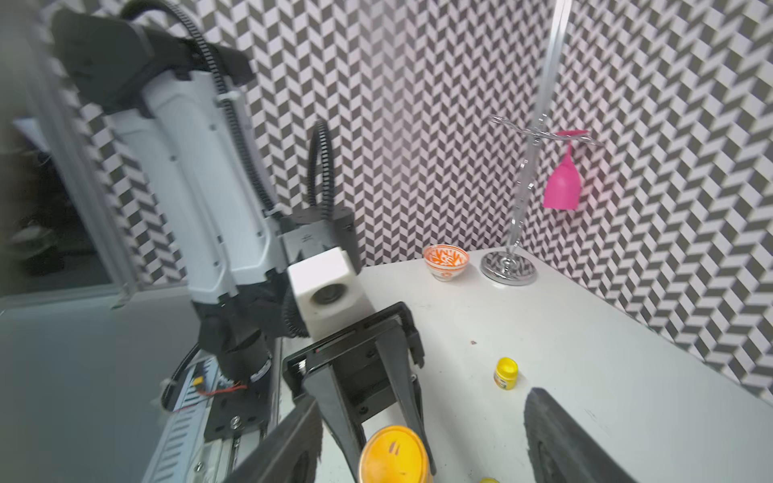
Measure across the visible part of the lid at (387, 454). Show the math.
Real span ≈ 3.1 cm
Opposite edges: (361, 454), (426, 454)
Apparent span = 426 - 361 = 65 px
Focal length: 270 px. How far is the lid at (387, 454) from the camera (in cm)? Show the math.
Depth = focal length × real span / apparent span = 270 × 3.1 / 65 = 12.9 cm
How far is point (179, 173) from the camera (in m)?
0.259
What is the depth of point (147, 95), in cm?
22.3
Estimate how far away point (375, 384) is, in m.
0.220
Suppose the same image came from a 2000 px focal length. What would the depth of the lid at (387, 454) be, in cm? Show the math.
Depth = focal length × real span / apparent span = 2000 × 3.1 / 65 = 95.4 cm
